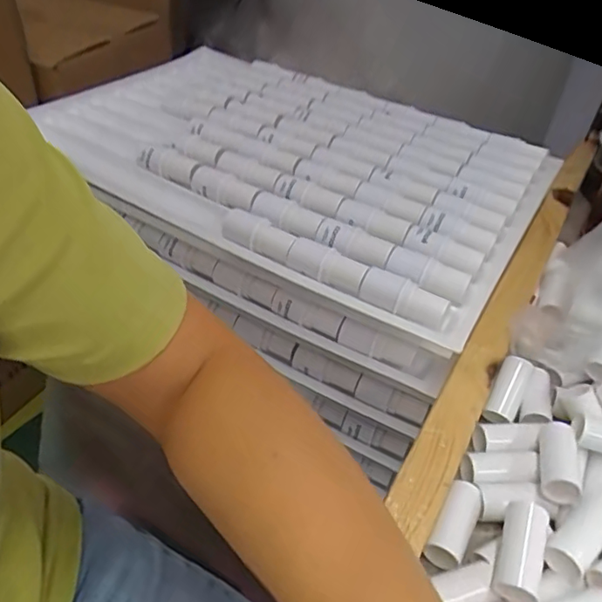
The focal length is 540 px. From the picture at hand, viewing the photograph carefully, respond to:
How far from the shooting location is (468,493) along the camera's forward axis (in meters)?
0.310

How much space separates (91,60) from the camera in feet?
3.453

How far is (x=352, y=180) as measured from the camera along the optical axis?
17.43 inches

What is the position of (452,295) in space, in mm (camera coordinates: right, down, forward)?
(102, -4, 363)

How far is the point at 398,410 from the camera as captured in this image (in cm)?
41.8

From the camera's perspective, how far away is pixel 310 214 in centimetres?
41.0

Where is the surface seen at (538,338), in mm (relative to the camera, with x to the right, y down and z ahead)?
(166, 26, 378)

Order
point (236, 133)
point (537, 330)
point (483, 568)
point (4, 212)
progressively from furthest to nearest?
point (236, 133), point (537, 330), point (483, 568), point (4, 212)

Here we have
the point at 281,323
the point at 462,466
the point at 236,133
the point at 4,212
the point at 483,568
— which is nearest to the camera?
the point at 4,212

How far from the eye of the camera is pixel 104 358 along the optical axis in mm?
247

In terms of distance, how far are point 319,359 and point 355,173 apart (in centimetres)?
16.0

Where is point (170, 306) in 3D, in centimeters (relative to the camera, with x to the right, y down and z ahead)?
(-6.6, 0.3, 27.5)

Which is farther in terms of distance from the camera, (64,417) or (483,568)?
(64,417)

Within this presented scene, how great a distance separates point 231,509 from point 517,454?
190mm

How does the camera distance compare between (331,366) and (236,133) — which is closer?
(331,366)

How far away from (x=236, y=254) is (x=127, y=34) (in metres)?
0.797

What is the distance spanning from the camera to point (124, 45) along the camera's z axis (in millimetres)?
1043

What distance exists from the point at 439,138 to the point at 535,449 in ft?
1.021

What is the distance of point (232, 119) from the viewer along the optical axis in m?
0.519

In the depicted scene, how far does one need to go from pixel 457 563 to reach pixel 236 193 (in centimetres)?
29.9

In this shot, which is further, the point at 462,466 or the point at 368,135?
the point at 368,135

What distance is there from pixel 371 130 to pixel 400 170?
74 mm

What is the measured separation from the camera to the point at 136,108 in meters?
0.555
